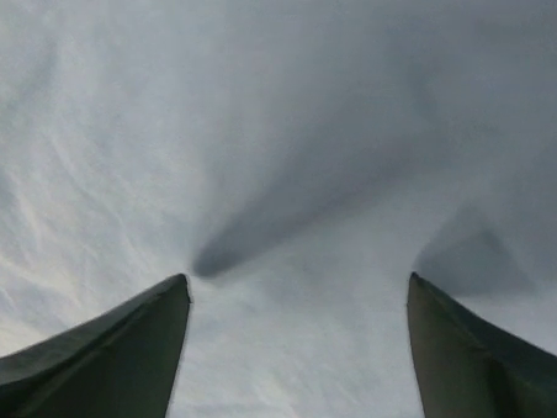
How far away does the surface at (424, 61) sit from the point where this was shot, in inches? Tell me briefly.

About 4.6 in from the camera.

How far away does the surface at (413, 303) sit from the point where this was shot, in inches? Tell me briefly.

About 5.5 in from the camera.

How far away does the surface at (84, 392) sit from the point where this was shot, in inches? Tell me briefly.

About 3.4 in from the camera.

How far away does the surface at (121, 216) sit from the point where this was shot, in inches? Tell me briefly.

About 6.7 in from the camera.

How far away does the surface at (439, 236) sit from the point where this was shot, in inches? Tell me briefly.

About 5.5 in from the camera.

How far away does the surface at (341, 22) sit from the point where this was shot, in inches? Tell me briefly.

About 4.6 in from the camera.

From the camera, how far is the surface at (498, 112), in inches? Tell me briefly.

Looks like 4.6 in.

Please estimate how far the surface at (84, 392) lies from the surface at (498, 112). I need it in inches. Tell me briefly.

~4.3 in

